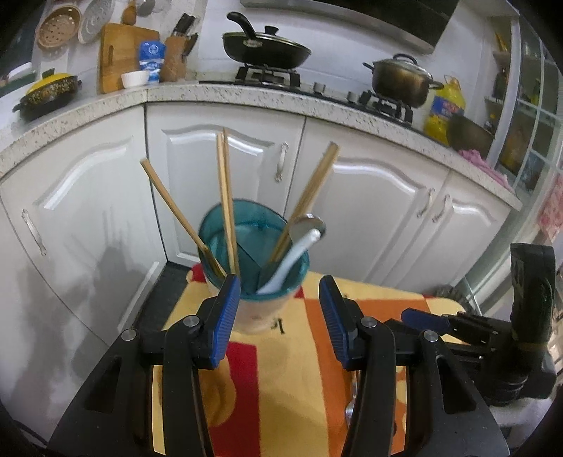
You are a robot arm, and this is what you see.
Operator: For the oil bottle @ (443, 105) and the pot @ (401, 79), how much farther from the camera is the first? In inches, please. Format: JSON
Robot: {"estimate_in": 5.8}
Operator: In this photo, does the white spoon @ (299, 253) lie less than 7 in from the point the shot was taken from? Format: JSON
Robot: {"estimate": false}
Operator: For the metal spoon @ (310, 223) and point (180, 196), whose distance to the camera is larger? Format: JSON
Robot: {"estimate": "point (180, 196)"}
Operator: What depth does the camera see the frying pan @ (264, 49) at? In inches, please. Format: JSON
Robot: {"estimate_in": 18.9}
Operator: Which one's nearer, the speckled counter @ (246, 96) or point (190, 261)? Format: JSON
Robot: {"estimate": "speckled counter @ (246, 96)"}
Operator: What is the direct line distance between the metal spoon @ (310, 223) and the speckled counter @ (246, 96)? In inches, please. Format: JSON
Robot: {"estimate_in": 14.4}
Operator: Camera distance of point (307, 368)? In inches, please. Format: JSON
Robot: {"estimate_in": 9.5}
